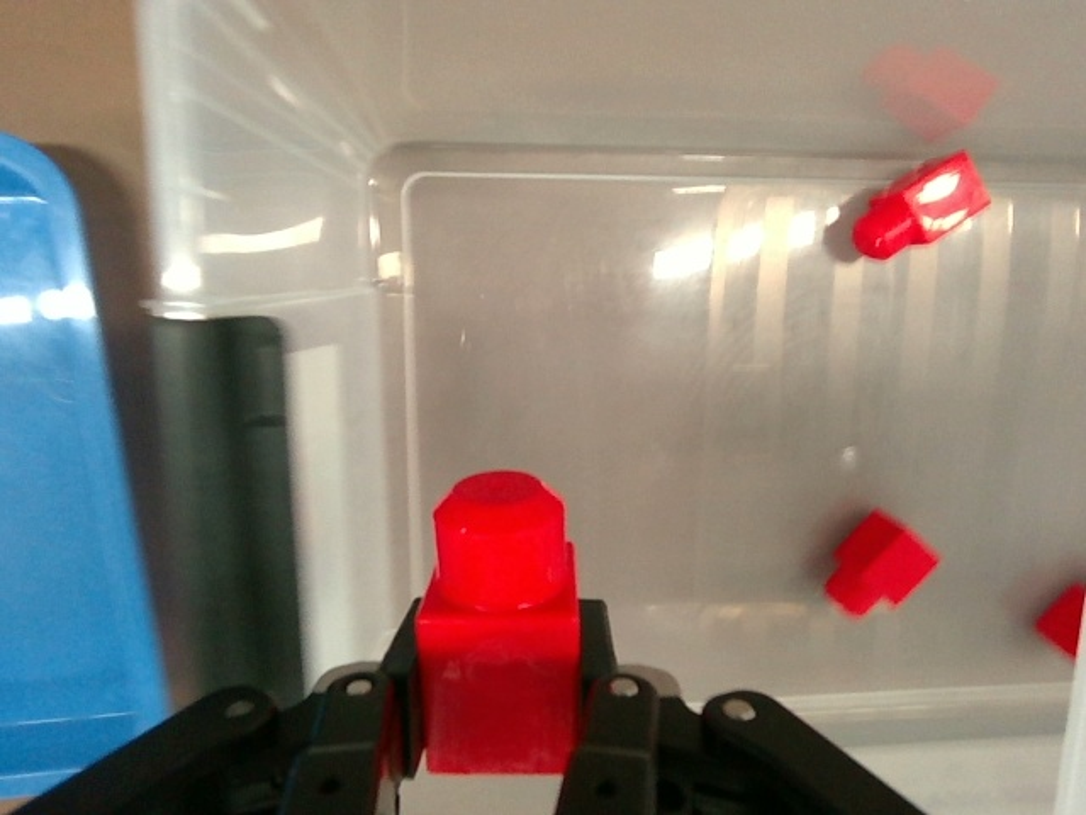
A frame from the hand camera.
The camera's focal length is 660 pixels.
For the red block @ [499, 635], the width is 1.2 inches.
Straight-line distance, the black latch @ [214, 491] to the red block @ [499, 635]: 3.9 inches.
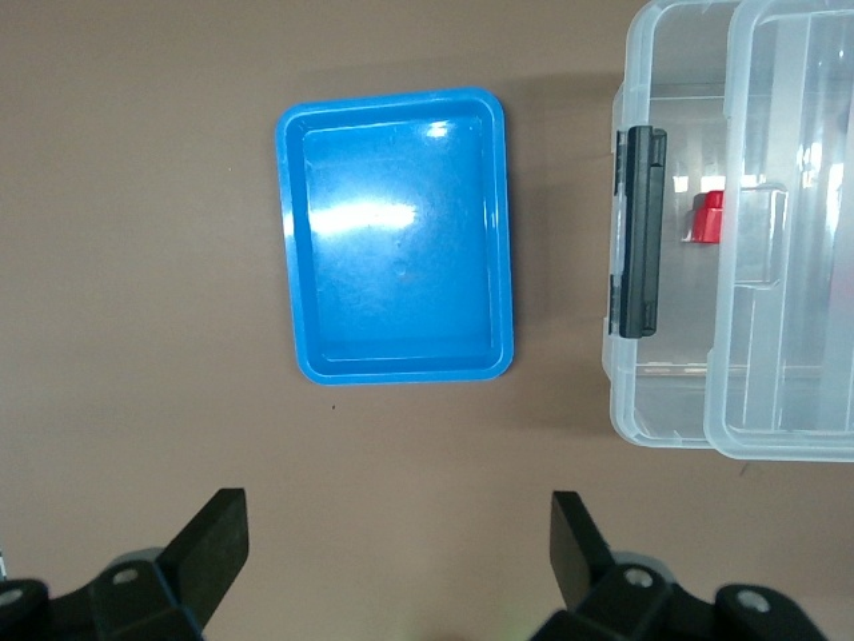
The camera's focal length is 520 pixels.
For the blue tray @ [303, 241], the width is 10.5 inches.
Straight-line distance, the blue tray @ [303, 241] to the latch @ [641, 230]: 15.2 inches.
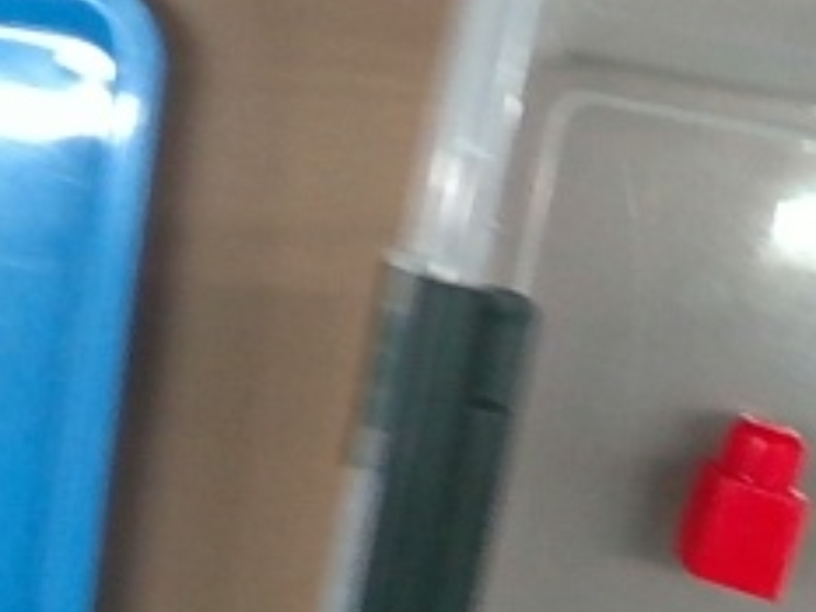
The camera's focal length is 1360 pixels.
Straight-line distance, the latch @ [422, 606] to the red block @ [744, 505]: 6.8 inches.
